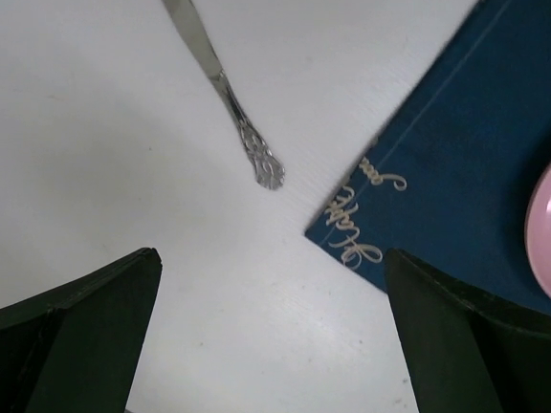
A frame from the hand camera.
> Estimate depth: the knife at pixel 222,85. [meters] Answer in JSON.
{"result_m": 0.321}
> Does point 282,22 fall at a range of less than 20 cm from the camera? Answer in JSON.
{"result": false}
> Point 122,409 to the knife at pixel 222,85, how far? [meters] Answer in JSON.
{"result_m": 0.263}
